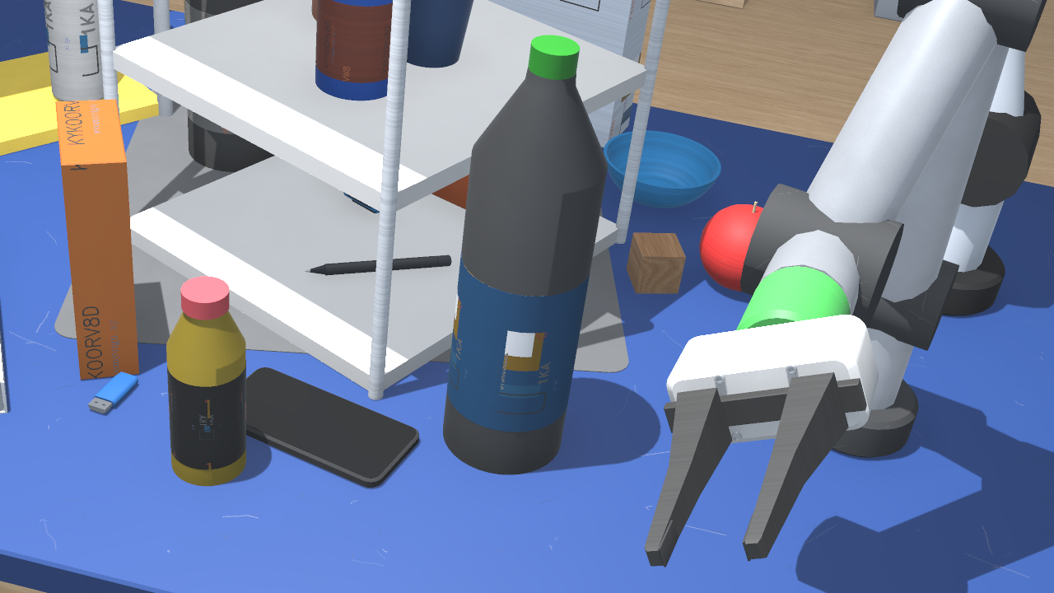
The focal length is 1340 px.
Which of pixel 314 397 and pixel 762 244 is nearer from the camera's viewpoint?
pixel 762 244

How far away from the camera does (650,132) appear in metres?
1.338

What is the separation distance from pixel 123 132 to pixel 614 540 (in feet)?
2.215

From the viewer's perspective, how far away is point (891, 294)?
3.101 ft

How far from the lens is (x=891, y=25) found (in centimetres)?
401.0

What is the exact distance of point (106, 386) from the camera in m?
0.973

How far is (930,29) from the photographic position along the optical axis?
28.54 inches

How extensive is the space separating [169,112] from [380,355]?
48.2 centimetres

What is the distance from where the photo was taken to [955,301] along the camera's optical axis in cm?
118.4

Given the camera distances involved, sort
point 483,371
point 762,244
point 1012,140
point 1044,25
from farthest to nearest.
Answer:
point 1044,25
point 1012,140
point 483,371
point 762,244

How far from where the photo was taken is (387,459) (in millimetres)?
943

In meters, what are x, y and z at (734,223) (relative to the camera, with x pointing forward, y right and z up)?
(1.152, 0.179, 0.063)

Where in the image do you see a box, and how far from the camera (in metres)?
(98, 236), 0.923 metres

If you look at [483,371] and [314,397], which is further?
[314,397]

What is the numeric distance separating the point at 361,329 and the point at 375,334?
82 millimetres

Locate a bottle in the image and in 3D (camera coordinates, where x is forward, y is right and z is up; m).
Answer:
[207,386], at (0.864, -0.206, -0.058)

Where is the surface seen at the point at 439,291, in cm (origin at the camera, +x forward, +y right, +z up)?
(110.8, -7.2, 0.4)

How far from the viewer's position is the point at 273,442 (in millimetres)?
947

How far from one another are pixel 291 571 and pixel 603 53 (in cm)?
53.2
